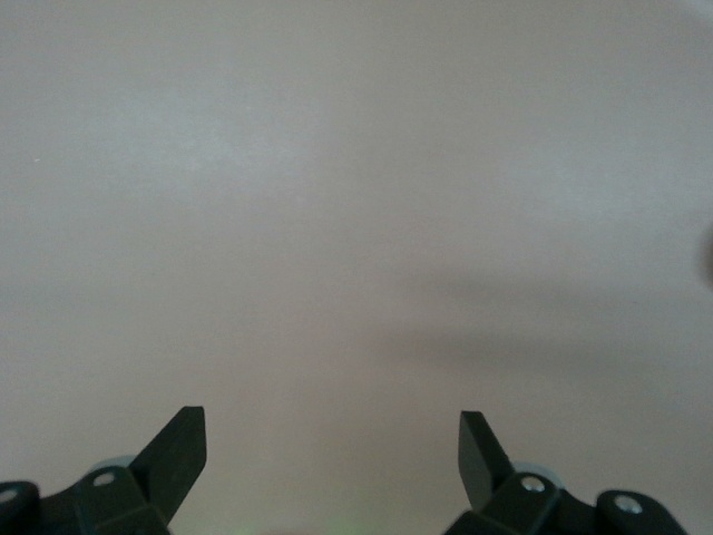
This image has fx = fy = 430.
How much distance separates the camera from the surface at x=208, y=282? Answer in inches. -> 23.3in
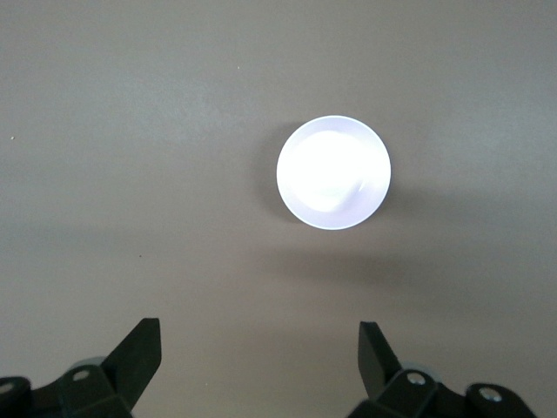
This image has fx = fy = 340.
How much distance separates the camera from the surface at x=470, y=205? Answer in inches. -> 15.7in
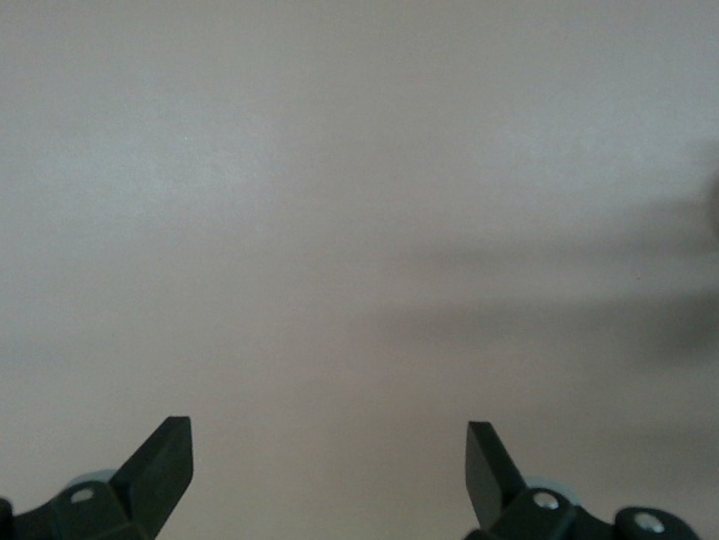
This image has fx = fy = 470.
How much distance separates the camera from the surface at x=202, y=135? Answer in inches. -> 21.7in
